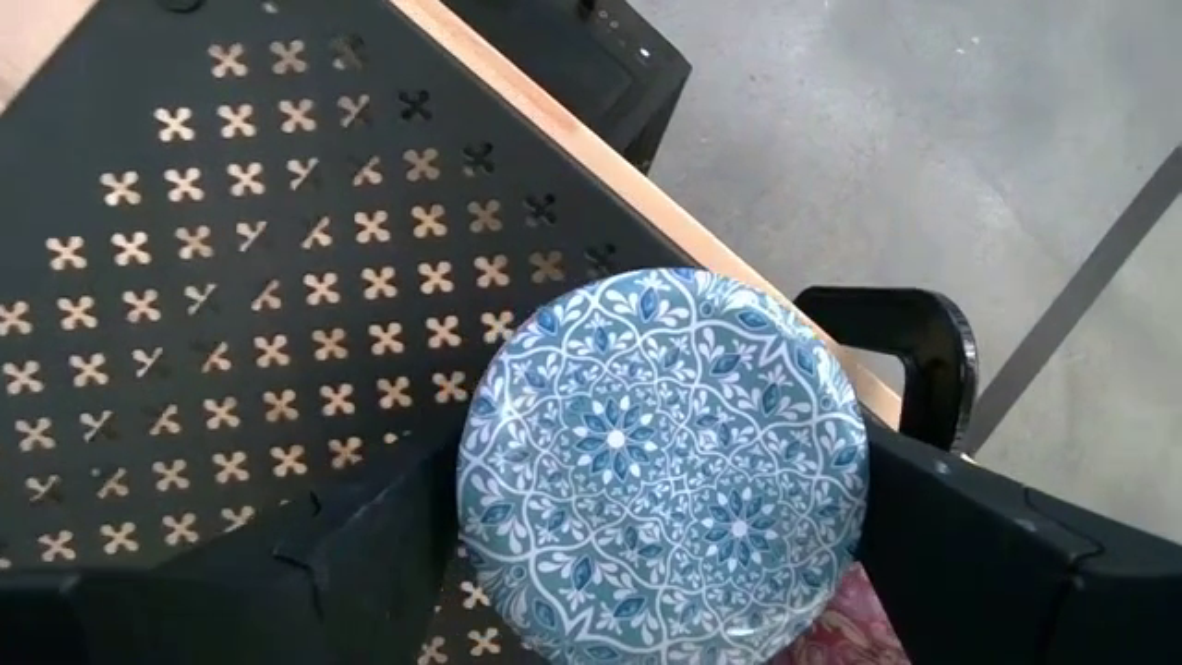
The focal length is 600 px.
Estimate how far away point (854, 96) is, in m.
1.08
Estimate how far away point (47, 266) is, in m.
0.11
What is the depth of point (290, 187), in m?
0.12
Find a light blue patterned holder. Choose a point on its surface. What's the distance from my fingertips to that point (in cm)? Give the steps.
Where the fingertips would meet: at (659, 437), depth ~ 10.9 cm
Light blue patterned holder: at (662, 451), depth ~ 8.6 cm
Forward = object depth - fingertip depth = 8.6 - 10.9 = -2.3 cm
Right of the fingertips ~ -0.2 cm
Down from the fingertips ~ -0.2 cm
Distance = sqrt(forward**2 + right**2 + down**2) = sqrt((-2.3)**2 + (-0.2)**2 + (-0.2)**2) = 2.3 cm
